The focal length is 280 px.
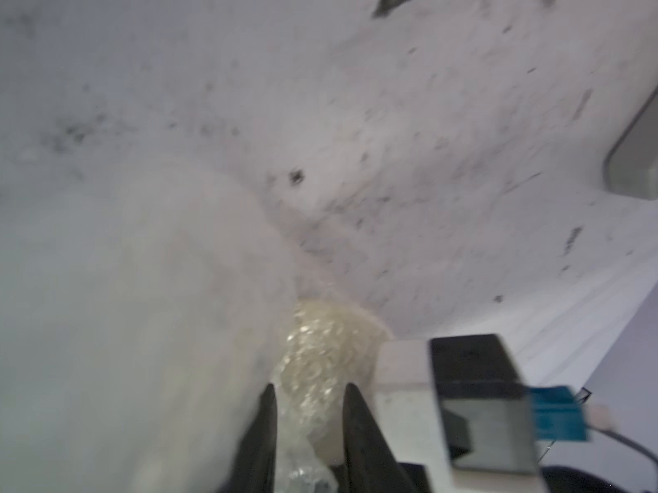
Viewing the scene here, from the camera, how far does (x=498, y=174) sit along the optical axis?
16.1 cm

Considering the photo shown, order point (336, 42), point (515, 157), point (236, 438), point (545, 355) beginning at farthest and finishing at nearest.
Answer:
point (545, 355) → point (515, 157) → point (236, 438) → point (336, 42)

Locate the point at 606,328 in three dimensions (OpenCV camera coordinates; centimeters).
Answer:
(38.3, 10.6, 40.4)

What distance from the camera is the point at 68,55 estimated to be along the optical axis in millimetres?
65

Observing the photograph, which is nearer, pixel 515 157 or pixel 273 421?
pixel 273 421

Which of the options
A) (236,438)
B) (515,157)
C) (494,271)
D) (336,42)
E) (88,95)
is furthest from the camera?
(494,271)

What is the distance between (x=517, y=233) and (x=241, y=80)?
197 mm

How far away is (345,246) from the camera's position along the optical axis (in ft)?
0.433

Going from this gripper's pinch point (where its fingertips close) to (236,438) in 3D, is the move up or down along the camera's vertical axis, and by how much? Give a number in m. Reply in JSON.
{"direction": "down", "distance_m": 0.037}

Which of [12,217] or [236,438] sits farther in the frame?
[236,438]

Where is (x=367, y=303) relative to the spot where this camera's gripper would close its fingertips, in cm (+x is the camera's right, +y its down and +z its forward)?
(2.6, -1.9, 6.1)

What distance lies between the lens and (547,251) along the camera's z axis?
0.751 ft

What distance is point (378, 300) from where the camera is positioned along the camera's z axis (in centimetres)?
15.9

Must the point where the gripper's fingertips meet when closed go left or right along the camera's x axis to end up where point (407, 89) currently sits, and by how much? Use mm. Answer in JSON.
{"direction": "right", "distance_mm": 36}

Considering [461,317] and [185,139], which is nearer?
[185,139]

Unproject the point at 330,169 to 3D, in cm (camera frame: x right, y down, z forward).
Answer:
(0.0, -2.9, 11.2)

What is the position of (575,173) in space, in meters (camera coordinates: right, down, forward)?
(0.169, -0.047, 0.198)

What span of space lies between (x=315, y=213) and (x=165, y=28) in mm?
73

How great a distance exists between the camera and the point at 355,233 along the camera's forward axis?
0.430ft

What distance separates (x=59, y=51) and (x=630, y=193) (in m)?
0.324

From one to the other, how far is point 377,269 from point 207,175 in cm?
9.4

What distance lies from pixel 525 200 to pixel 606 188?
0.328ft

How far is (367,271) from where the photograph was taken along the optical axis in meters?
0.146

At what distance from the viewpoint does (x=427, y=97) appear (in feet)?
0.389

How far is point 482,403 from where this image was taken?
80mm

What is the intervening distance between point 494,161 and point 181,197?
157 mm

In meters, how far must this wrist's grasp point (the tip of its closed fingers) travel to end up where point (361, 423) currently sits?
0.025
